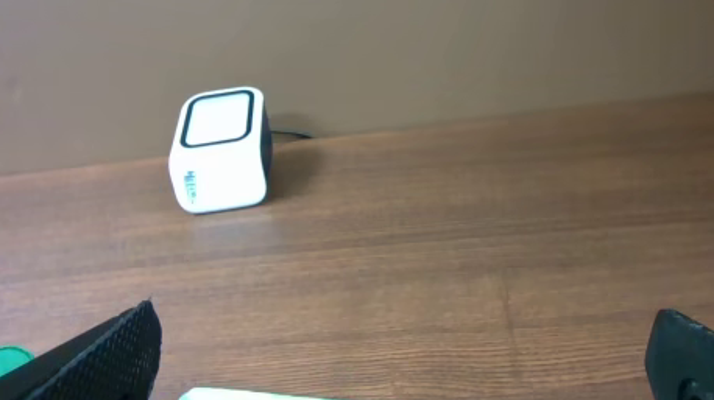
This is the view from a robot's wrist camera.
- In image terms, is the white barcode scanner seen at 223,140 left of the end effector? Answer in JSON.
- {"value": true}
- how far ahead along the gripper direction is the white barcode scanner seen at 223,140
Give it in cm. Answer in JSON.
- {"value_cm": 37.9}
